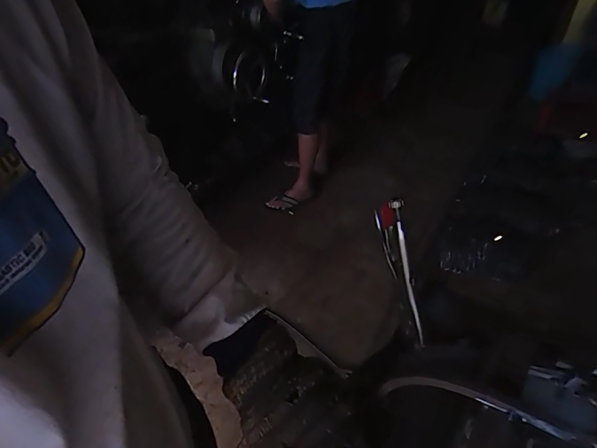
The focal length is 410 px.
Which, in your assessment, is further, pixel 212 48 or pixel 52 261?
pixel 212 48

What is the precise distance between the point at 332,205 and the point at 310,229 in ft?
0.504

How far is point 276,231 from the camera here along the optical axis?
195.6 cm

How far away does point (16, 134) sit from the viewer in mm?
184

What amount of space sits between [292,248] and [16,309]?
1.721m

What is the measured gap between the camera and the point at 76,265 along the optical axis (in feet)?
0.734

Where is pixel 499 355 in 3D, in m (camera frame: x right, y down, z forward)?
(0.224, 0.146, 0.453)

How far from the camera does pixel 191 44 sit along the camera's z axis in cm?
153.3

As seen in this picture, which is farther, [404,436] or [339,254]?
[339,254]

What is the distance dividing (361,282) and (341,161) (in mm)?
563

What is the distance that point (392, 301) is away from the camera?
1568mm

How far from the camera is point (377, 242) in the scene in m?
1.719

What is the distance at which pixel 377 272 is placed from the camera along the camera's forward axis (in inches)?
65.02

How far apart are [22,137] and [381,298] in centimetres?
152.6

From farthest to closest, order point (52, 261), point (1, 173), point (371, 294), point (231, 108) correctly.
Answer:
point (371, 294)
point (231, 108)
point (52, 261)
point (1, 173)

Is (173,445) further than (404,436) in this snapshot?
No

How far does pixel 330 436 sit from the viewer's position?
0.332 meters

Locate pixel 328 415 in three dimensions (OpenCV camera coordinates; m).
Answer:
(0.026, 0.160, 0.340)

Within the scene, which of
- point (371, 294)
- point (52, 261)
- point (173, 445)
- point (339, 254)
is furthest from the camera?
point (339, 254)

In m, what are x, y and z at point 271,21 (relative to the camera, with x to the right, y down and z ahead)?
(-0.090, -0.675, 1.353)

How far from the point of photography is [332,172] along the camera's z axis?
1867 millimetres

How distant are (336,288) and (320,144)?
65.0 cm

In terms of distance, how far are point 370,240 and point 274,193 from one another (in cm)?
79.2
